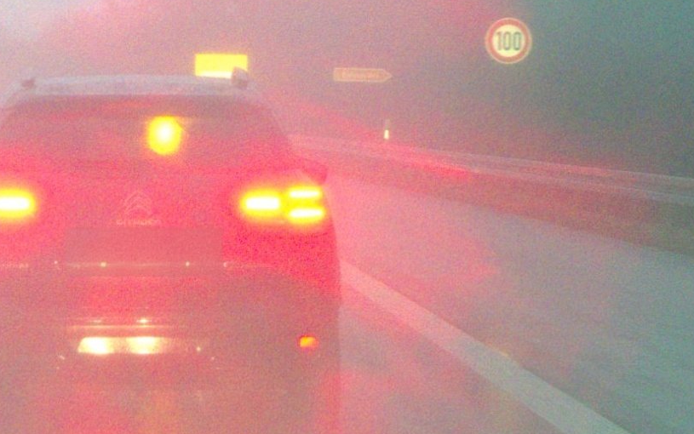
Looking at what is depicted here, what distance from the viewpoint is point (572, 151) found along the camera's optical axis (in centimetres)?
4815

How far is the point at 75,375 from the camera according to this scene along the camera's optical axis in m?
11.4

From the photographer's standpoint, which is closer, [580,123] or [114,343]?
[114,343]

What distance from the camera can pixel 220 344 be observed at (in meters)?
11.5

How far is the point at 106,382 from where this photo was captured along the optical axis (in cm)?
1140

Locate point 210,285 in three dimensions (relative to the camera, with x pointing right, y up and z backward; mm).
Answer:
(-536, -269, -11498)

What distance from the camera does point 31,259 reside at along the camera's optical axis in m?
11.6

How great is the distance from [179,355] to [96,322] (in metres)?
0.35

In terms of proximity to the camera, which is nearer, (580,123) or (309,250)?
(309,250)

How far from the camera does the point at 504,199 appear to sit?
1899 inches

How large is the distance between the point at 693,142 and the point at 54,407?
3717cm

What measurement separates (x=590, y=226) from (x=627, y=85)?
2.39 metres

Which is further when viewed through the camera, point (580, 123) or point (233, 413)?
point (580, 123)

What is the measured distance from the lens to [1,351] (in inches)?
453

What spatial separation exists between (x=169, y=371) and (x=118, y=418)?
271 mm

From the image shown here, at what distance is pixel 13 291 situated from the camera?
11479mm

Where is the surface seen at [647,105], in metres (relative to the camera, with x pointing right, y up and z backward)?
(4.90, 1.83, -48.02)

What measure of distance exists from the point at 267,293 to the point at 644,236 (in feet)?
121

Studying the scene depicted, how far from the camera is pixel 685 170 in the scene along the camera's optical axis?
48040mm

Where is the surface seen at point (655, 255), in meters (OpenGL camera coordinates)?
(5.02, -0.62, -48.01)

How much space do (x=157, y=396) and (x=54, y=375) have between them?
1.36ft
